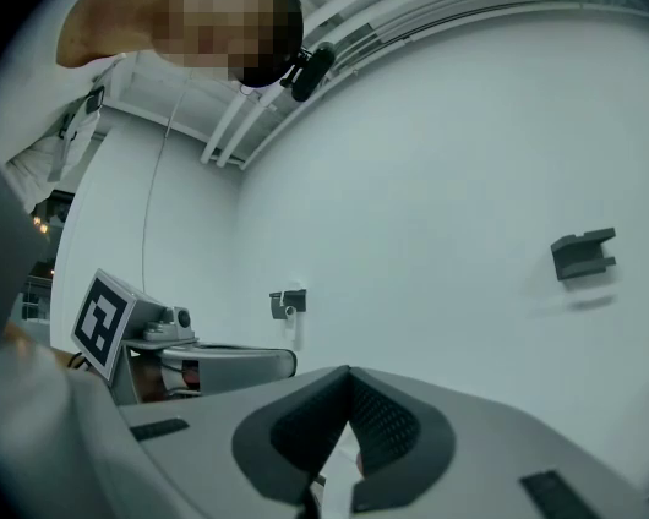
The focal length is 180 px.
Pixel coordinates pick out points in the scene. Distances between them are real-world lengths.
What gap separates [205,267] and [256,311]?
803 millimetres

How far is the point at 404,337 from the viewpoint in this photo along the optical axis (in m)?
0.52

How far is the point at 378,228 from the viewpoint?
674 millimetres

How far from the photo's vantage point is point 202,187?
1.74 m

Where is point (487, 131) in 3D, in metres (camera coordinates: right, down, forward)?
(0.546, -0.468, 0.427)

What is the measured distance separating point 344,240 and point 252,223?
103.5 cm

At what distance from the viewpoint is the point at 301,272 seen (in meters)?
0.94

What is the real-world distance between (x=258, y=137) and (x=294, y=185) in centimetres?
135.5

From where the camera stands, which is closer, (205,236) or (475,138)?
(475,138)

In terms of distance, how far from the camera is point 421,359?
0.47 meters

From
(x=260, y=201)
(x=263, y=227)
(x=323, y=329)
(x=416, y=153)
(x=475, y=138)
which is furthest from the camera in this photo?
(x=260, y=201)

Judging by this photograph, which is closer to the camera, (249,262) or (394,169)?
(394,169)

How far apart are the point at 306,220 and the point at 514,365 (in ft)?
3.41

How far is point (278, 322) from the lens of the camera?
3.334 feet

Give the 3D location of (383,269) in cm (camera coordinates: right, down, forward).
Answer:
(20.9, 3.6, 62.7)

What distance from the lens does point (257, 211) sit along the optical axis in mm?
1496

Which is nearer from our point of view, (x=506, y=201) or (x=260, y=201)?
(x=506, y=201)

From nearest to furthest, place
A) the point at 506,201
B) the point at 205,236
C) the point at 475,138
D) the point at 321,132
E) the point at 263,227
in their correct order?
the point at 506,201
the point at 475,138
the point at 321,132
the point at 263,227
the point at 205,236

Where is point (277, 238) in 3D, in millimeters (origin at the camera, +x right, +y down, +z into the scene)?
(-300, -137, 1176)

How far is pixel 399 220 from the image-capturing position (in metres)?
0.62

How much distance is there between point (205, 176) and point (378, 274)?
2093 mm

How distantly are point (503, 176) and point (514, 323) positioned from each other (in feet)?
1.44

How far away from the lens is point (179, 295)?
4.553 feet
